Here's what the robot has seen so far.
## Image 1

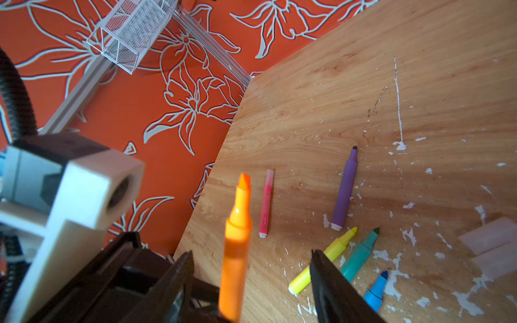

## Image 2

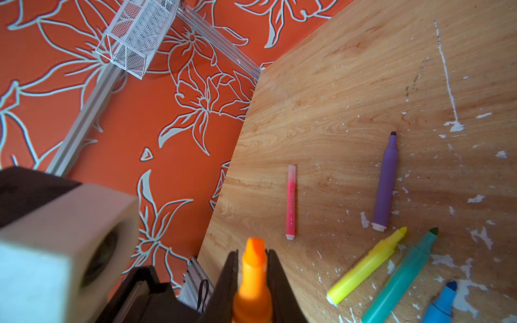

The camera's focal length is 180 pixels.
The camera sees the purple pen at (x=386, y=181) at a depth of 22.6 cm.
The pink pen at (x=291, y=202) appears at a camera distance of 34.2 cm.
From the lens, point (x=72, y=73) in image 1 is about 49.1 cm away.
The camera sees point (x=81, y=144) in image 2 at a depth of 47.6 cm.
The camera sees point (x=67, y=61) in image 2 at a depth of 47.8 cm.
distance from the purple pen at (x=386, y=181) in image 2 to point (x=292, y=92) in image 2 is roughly 34.9 cm
